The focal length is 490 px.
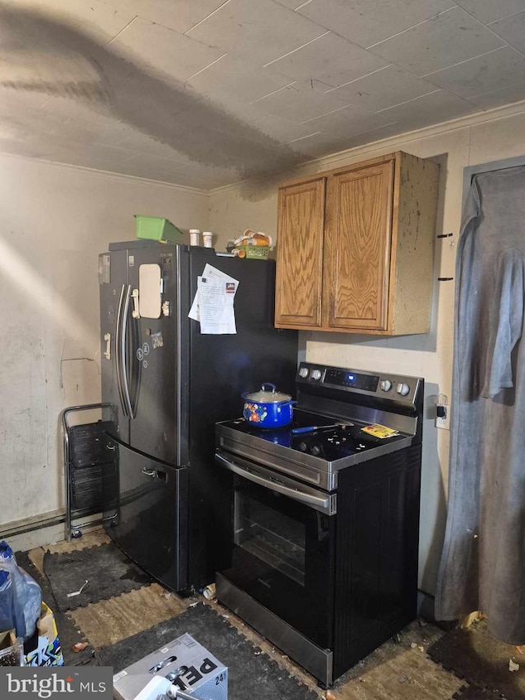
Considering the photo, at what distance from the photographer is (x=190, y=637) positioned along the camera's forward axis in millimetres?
1477

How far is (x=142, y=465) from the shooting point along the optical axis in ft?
8.80

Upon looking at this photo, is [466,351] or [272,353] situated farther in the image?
[272,353]

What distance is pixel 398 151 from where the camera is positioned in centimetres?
223

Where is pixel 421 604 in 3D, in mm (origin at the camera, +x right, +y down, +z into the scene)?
(792, 1271, 2432)

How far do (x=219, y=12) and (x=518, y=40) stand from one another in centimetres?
92

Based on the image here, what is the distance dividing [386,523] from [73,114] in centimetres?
233

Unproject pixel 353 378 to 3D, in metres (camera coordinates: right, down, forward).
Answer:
(0.48, 0.15, 2.60)

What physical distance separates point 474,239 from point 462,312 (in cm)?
32

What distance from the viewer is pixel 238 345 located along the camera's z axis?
264cm

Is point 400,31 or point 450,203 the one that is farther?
point 450,203

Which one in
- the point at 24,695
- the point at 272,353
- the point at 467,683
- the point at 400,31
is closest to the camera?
the point at 24,695

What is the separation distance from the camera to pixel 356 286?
7.45ft

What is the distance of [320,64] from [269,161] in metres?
1.19

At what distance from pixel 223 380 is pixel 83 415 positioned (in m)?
1.24

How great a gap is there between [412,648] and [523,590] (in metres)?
0.57

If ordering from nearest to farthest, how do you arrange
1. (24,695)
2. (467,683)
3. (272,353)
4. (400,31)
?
(24,695)
(400,31)
(467,683)
(272,353)

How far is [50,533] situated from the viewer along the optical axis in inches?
123

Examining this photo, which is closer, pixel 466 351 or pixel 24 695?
pixel 24 695

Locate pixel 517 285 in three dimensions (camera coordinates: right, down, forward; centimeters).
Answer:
(105, -27, 201)

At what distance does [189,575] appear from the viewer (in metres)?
2.53

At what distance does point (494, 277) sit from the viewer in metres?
2.09

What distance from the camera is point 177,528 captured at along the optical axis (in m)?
2.48
